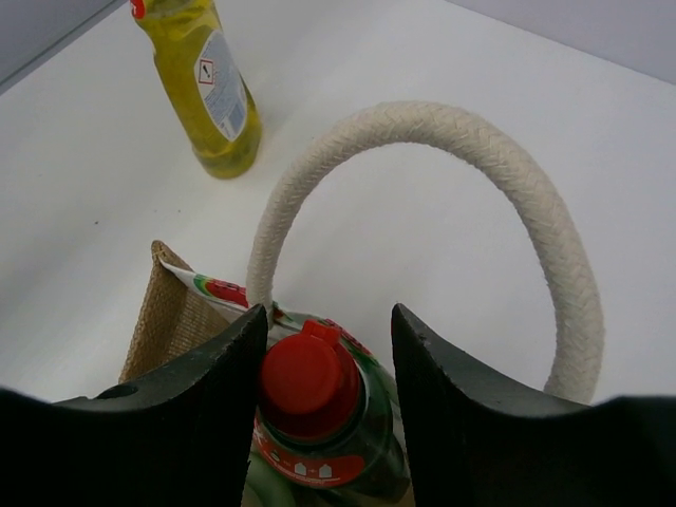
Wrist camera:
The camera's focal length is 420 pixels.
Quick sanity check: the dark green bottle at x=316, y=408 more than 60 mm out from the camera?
yes

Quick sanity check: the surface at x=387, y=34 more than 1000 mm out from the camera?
no

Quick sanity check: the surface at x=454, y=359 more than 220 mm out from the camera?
no

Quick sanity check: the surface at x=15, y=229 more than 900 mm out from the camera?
no

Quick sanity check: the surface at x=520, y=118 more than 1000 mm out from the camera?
no

